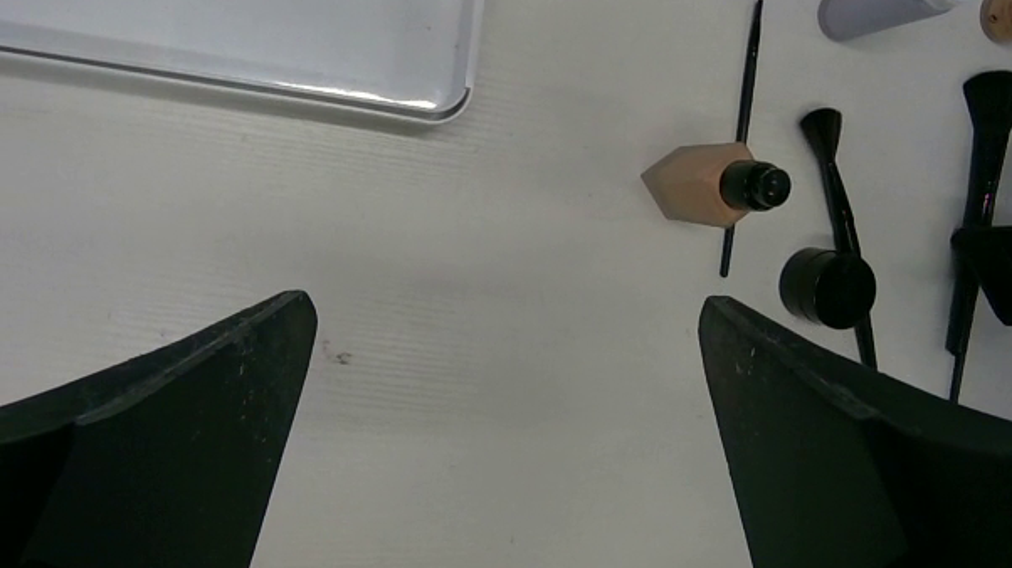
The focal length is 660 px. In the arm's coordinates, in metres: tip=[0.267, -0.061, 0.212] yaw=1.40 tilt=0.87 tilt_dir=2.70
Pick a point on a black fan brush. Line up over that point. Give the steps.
Black fan brush: at (996, 94)
Spot straight below the gripper: (406, 242)
Offset right in the image ≈ 0.371 m
Offset up in the image ≈ 0.090 m
Image right, in the arm's axes = (cos(yaw), sin(yaw)) = (cos(1.40), sin(1.40)) = (0.170, 0.985)
Image up, in the arm's axes = (-sin(yaw), cos(yaw)) = (-0.985, 0.170)
Move = offset right × image right + offset up × image up = 0.371 × (0.170, 0.985) + 0.090 × (-0.985, 0.170) = (-0.026, 0.381) m
New position = tip + move = (0.267, -0.061) + (-0.026, 0.381) = (0.241, 0.320) m
Distance to move = √((-0.026)² + 0.381²) = 0.382 m
Already lined up (within 0.02 m)? 0.382 ≥ 0.02, so no
